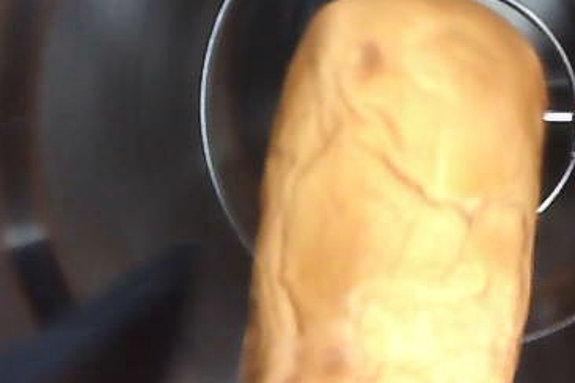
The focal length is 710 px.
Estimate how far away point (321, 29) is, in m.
0.112
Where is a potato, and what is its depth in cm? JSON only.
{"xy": [401, 240], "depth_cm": 10.7}
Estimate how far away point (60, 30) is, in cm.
11.0
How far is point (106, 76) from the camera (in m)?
0.121
